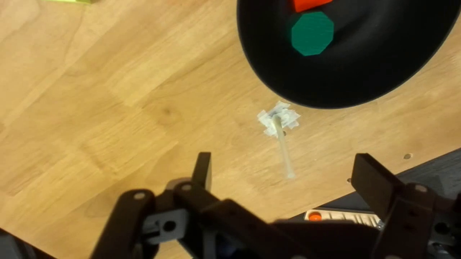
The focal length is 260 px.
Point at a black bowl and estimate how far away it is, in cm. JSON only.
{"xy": [391, 31], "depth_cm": 25.4}
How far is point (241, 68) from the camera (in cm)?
30.0
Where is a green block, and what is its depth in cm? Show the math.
Pixel: (312, 29)
Endpoints: (297, 20), (326, 46)
Apparent size = sqrt((326 - 297)**2 + (46 - 20)**2) = 39 px
Physical size ~ 3.7 cm
Distance = focal length * physical size / apparent size = 260 * 3.7 / 39 = 24.7 cm
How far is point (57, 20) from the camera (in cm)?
27.8
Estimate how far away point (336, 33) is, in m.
0.274
